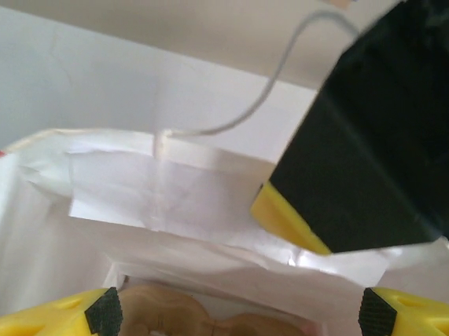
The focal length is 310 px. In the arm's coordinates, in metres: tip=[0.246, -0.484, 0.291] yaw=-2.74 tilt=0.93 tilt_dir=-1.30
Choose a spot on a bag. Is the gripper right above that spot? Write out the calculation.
Bag: pixel (179, 196)
Going straight down, the gripper lands at: (198, 331)
Gap right in the picture ≈ -0.022 m
Gap up in the picture ≈ 0.051 m
Picture right, in the arm's axes = (cos(yaw), sin(yaw)) = (cos(-2.74), sin(-2.74)) = (-0.920, -0.391)
Picture up, in the arm's axes = (-sin(yaw), cos(yaw)) = (0.391, -0.920)
Move = gap right * picture right + gap up * picture up = -0.022 * (-0.920, -0.391) + 0.051 * (0.391, -0.920) = (0.040, -0.038) m
New position = tip + move = (0.246, -0.484) + (0.040, -0.038) = (0.286, -0.522) m
Length of the move = sqrt(0.040^2 + (-0.038)^2) = 0.055 m
Lined up (within 0.02 m)? 0.055 >= 0.02, so no
